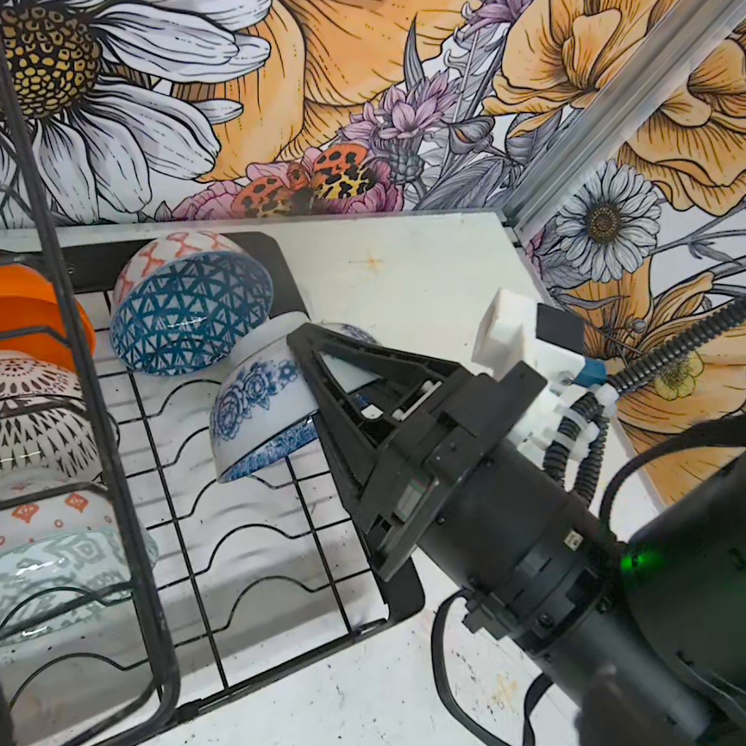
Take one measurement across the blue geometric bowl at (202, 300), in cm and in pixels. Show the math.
Real size ≈ 11.4 cm
Edges: (122, 359), (261, 264)
Size in pixels = √((261 - 122)² + (359 - 264)²) = 168 px
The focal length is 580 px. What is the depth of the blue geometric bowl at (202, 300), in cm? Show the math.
Depth = focal length × real size / size in pixels = 580 × 11.4 / 168 = 39.4 cm
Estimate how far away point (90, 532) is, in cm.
27.4
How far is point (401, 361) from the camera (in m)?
0.267
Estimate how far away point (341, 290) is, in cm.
55.3
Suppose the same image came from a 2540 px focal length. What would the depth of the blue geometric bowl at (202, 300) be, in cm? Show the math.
Depth = focal length × real size / size in pixels = 2540 × 11.4 / 168 = 172.4 cm
